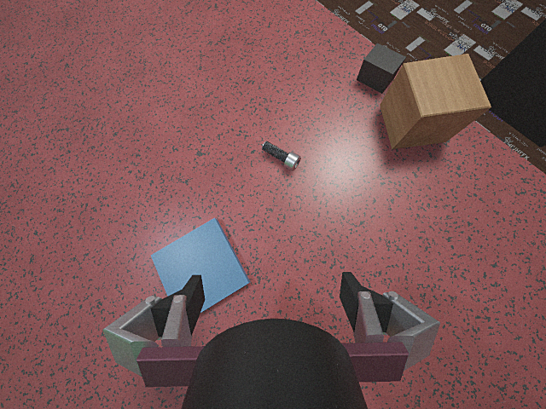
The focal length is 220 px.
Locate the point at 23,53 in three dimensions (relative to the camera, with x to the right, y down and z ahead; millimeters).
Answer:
(-371, -225, 329)

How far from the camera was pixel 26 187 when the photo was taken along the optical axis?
0.886 ft

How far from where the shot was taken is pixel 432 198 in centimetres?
23.0

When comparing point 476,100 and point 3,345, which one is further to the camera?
point 3,345

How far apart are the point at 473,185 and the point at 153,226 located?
1.128 feet

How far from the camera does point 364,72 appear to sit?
0.845ft

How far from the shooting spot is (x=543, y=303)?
0.652 ft

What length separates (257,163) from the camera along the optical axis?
10.04 inches

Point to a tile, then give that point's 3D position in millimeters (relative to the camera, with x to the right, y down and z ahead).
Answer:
[203,259], at (-70, 55, 222)

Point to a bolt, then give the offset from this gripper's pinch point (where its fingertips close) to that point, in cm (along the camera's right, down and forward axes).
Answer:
(282, 156), offset (1.1, -10.6, 9.4)

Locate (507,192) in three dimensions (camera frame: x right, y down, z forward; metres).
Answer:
(0.239, -0.012, 0.225)

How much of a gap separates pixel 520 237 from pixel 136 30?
53.5 centimetres

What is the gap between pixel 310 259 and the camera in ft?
0.73

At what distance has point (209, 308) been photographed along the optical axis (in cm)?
21.9

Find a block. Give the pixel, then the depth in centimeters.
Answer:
(432, 100), 19.3 centimeters

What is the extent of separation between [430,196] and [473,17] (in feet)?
5.03

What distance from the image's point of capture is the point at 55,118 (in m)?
0.29

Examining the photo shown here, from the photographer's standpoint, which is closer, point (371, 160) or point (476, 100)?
point (476, 100)

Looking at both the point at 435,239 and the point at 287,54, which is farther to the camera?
the point at 287,54

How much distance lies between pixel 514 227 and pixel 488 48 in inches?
54.61
